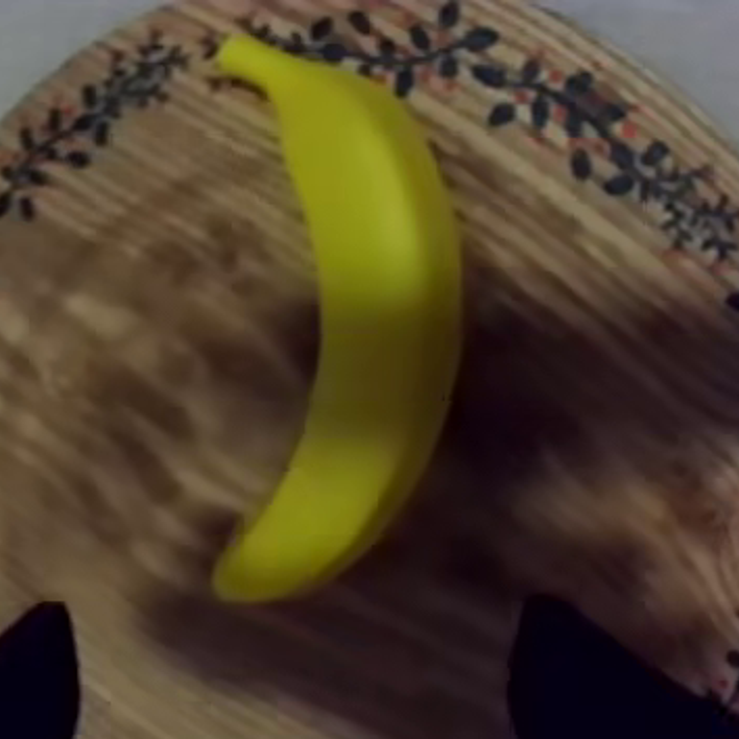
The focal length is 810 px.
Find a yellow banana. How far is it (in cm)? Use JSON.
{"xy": [360, 314], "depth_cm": 19.6}
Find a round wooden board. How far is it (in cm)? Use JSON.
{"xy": [99, 418], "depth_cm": 26.3}
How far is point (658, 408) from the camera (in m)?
0.197
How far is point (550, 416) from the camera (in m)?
0.209
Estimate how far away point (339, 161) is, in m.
0.193
